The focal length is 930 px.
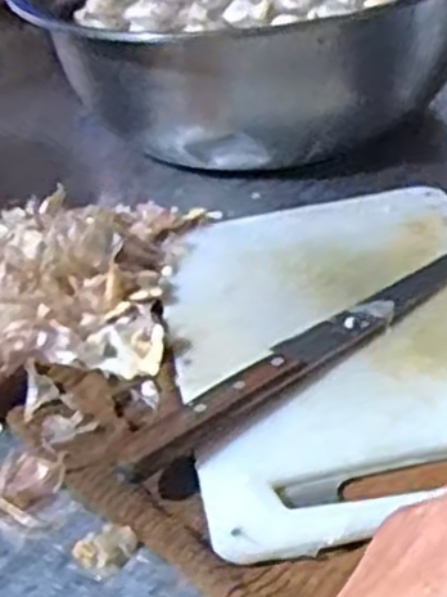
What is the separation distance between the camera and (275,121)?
77.8 centimetres

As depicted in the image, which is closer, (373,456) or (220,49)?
(373,456)

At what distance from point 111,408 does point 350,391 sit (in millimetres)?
150

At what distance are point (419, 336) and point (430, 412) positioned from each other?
0.228 feet

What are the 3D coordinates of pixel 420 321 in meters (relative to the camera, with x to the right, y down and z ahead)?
(0.129, 0.015, 0.605)

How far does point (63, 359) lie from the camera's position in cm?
61.4

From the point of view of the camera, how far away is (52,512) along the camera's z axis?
0.526 meters

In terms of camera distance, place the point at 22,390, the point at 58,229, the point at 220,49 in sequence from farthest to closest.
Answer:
the point at 220,49
the point at 58,229
the point at 22,390

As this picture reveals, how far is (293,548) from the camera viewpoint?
47.2 centimetres

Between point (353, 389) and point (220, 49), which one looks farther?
point (220, 49)

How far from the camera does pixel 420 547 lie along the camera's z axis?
322 millimetres

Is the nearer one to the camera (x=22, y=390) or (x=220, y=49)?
(x=22, y=390)

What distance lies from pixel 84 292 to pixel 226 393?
0.510ft

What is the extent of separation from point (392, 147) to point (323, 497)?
1.441 feet

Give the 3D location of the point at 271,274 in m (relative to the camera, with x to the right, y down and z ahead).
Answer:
(0.035, -0.017, 0.680)

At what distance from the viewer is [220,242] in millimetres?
726

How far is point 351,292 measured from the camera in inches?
25.16

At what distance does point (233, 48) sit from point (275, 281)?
190 millimetres

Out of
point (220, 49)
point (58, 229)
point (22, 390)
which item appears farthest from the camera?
point (220, 49)

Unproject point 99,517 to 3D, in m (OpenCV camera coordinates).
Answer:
(-0.068, 0.121, 0.511)

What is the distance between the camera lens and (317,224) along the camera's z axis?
74.0 cm

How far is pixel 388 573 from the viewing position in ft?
1.069
